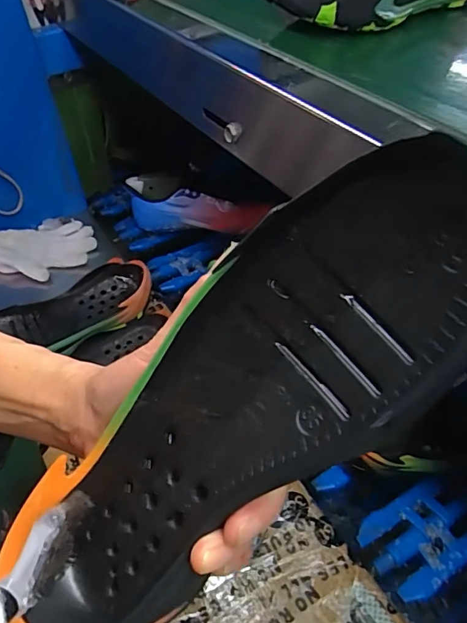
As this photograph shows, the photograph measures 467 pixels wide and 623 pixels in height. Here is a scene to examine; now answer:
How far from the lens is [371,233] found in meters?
0.175

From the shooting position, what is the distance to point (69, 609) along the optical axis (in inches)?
8.05

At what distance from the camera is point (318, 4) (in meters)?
0.415

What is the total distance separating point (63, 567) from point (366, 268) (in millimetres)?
194

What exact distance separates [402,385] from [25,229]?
84.8cm

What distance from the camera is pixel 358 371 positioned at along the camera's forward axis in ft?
0.558

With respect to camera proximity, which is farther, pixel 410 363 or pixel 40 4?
pixel 40 4

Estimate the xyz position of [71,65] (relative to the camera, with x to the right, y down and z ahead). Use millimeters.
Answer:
(-260, -394, 779)

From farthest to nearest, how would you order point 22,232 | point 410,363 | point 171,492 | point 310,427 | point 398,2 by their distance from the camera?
point 22,232 → point 398,2 → point 171,492 → point 310,427 → point 410,363

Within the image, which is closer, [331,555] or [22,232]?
[331,555]

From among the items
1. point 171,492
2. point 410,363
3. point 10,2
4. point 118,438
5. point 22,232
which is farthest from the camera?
point 22,232

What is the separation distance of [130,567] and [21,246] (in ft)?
2.426

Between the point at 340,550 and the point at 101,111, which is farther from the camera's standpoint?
the point at 101,111

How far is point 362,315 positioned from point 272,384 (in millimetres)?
46

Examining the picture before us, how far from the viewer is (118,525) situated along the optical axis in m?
0.219

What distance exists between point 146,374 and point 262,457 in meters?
0.069

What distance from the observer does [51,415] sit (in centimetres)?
25.5

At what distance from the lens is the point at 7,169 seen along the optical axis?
0.809 meters

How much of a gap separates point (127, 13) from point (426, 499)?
63.5 cm

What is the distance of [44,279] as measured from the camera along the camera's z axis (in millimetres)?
808

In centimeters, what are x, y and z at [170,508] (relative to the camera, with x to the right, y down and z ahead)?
(-2.7, 8.5, 20.1)

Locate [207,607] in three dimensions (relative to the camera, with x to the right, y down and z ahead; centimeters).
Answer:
(-2.5, 28.9, 45.2)

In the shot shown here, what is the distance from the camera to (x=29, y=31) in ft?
2.404
